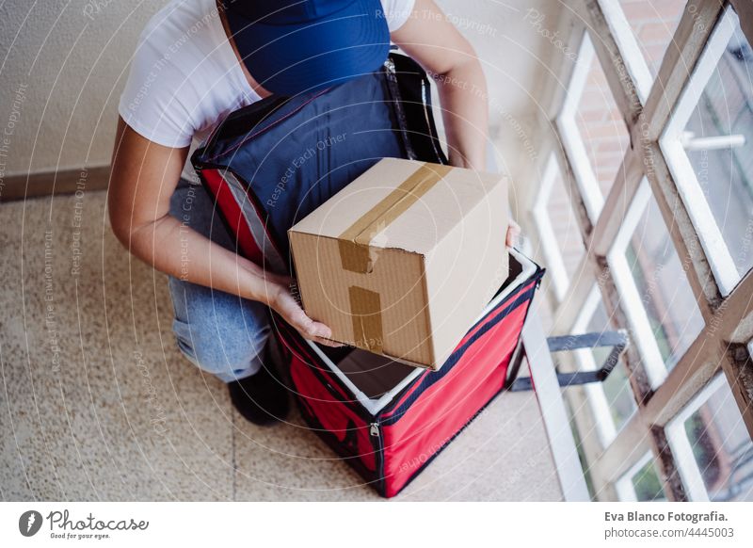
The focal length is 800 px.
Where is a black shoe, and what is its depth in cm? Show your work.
Pixel: (260, 397)
Edges: (229, 382), (287, 412)
Apparent size = sqrt((287 - 229)^2 + (412 - 382)^2) = 65 px
Physical size: about 14.1 cm
Depth = focal length * physical size / apparent size = 800 * 14.1 / 65 = 173.5 cm
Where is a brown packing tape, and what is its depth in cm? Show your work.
Pixel: (385, 217)
Edges: (341, 263), (437, 164)
Apparent size = sqrt((437 - 341)^2 + (263 - 164)^2) = 138 px
Physical size: about 20.8 cm
Depth = focal length * physical size / apparent size = 800 * 20.8 / 138 = 120.6 cm
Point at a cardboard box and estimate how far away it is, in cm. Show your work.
Pixel: (405, 258)
Edges: (307, 313), (506, 200)
Apparent size = sqrt((506 - 307)^2 + (313 - 200)^2) = 229 px
Physical size: about 35.3 cm
Depth = focal length * physical size / apparent size = 800 * 35.3 / 229 = 123.3 cm
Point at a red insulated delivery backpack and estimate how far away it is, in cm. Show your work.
Pixel: (294, 185)
Edges: (294, 98), (429, 459)
Apparent size = sqrt((429 - 294)^2 + (459 - 98)^2) = 385 px
Physical size: about 69.1 cm
Depth = focal length * physical size / apparent size = 800 * 69.1 / 385 = 143.6 cm
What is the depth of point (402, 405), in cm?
135.5
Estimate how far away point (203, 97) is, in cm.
132.1
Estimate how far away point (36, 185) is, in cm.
208.6
